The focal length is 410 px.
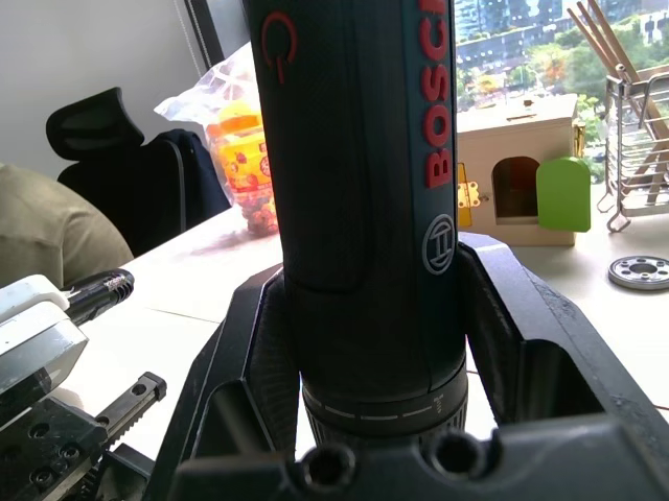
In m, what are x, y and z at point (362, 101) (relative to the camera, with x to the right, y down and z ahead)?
(0.004, -0.022, 0.061)

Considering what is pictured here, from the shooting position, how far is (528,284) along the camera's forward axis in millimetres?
68

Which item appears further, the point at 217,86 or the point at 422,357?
the point at 217,86

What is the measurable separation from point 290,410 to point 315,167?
4.6 centimetres

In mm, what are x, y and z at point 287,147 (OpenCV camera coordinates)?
(-8, -17, 68)

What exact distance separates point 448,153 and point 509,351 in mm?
33

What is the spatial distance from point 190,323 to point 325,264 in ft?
1.377

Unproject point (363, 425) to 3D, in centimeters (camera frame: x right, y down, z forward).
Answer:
(0.6, 3.6, 8.1)

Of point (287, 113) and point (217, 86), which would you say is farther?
point (217, 86)

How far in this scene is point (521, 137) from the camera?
1.243 ft

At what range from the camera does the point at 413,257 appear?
2.73 inches

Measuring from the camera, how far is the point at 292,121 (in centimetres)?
6.6

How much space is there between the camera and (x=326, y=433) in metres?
0.088

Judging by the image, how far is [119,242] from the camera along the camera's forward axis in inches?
37.59

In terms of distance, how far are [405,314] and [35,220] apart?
3.138 ft

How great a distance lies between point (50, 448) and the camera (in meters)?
0.136

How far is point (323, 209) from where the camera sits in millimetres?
68

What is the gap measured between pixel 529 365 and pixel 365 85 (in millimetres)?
48

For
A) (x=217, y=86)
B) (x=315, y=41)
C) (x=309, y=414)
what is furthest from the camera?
(x=217, y=86)

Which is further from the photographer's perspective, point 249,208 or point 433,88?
point 249,208

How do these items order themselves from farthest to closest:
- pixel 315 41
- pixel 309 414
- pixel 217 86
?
pixel 217 86
pixel 309 414
pixel 315 41

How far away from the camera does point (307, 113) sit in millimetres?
64

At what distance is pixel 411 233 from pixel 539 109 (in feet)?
1.333
